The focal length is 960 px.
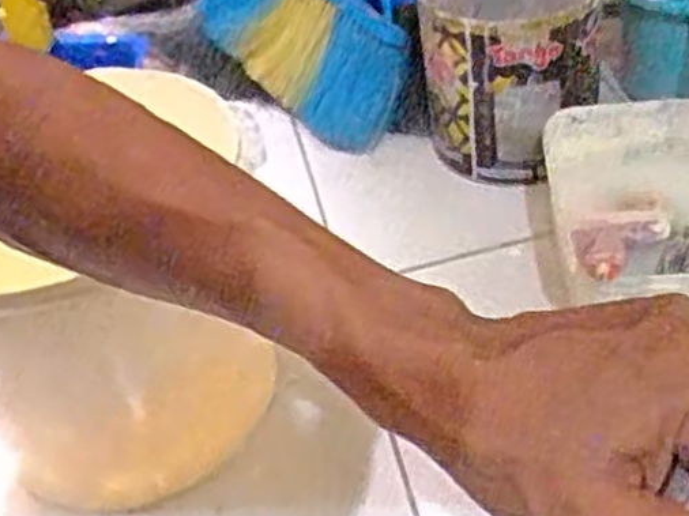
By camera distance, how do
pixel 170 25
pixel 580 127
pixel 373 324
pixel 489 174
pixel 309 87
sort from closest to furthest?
pixel 373 324
pixel 580 127
pixel 489 174
pixel 309 87
pixel 170 25

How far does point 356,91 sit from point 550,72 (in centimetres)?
21.5

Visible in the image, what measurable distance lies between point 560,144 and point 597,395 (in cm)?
47.9

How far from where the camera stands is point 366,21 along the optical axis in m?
0.83

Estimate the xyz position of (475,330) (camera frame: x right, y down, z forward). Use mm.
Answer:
(42, 23, 306)

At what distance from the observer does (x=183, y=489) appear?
23.23 inches

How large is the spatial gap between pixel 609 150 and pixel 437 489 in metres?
0.29

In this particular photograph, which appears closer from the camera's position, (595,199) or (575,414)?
(575,414)

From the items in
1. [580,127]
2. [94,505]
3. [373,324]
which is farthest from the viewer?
[580,127]

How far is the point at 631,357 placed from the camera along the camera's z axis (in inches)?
10.70

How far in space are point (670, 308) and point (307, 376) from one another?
0.37 metres

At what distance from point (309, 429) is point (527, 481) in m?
0.35

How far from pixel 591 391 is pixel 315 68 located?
651 millimetres

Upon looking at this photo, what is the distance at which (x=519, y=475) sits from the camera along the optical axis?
0.27 m

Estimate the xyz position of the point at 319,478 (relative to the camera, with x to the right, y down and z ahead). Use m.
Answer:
(-0.014, 0.130, 0.591)

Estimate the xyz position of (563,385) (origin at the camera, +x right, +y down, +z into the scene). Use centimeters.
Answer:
(6.3, 3.7, 27.5)

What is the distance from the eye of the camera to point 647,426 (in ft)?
0.86

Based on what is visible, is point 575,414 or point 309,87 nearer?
point 575,414

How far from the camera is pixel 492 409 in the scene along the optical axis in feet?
0.93

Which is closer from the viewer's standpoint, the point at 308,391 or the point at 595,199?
the point at 308,391

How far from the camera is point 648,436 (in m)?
0.26

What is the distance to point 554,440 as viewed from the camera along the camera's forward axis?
0.886ft

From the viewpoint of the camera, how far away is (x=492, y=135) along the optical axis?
750 mm
